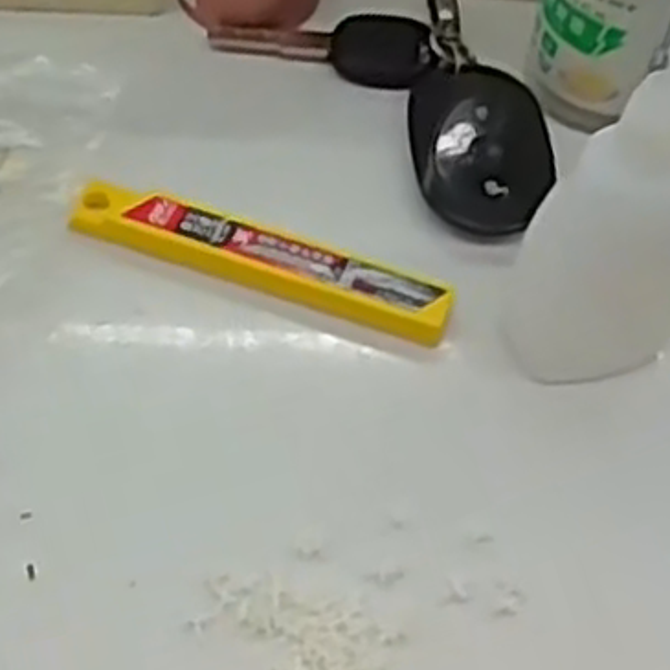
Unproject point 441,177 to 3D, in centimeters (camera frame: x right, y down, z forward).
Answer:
(2.9, -4.3, 34.3)

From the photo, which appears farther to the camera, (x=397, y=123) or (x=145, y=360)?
(x=397, y=123)

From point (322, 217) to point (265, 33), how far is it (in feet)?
0.225

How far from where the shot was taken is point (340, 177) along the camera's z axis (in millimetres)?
356

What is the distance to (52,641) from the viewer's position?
10.44 inches

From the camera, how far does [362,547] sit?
0.282 metres

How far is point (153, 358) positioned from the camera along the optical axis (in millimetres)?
306

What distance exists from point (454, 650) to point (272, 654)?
3.9cm

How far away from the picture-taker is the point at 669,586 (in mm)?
282

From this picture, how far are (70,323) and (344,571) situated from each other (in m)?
0.093

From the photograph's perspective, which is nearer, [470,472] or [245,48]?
[470,472]

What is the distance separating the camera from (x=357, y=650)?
0.265 m

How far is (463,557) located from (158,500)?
2.79 inches

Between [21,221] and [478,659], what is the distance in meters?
0.161

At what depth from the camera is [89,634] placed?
0.874ft

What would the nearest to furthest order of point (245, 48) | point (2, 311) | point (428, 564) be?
point (428, 564)
point (2, 311)
point (245, 48)

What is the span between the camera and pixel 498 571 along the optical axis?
280mm

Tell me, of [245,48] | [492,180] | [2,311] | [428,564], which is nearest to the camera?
[428,564]

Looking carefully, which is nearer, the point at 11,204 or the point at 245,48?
the point at 11,204

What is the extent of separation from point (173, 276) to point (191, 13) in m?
0.107

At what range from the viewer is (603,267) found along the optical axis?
284mm

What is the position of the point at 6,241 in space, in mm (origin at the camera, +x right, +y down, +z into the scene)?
(-84, -24, 320)

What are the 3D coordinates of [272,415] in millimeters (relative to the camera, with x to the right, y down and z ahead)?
(-15, 19, 300)
